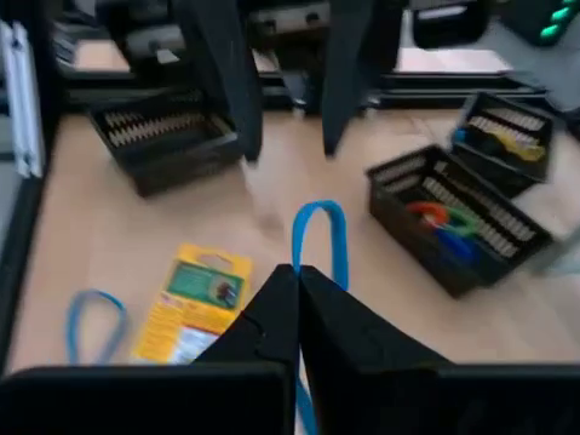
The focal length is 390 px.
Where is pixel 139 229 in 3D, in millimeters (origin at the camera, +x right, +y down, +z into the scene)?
(-146, 12, 372)

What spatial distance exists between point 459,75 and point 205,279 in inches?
21.40

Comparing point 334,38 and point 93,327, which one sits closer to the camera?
point 334,38

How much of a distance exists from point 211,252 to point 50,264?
14.2 cm

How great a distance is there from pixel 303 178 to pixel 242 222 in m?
0.099

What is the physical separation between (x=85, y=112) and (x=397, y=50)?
0.417m

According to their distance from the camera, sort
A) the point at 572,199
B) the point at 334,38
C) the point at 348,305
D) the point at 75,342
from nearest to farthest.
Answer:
the point at 348,305 → the point at 334,38 → the point at 75,342 → the point at 572,199

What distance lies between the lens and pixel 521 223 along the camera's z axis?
0.398m

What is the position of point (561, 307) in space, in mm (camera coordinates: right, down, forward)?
(261, 87, 398)

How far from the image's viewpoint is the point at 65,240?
1.149ft

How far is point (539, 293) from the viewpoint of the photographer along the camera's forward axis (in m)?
0.403

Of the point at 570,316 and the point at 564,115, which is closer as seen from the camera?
the point at 570,316

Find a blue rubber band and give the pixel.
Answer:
(319,236)

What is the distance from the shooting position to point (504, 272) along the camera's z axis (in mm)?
357

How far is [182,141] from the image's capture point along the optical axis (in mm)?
468

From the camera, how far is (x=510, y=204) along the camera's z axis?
15.88 inches

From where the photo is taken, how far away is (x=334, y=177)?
46.8 cm

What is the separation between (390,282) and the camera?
1.249ft
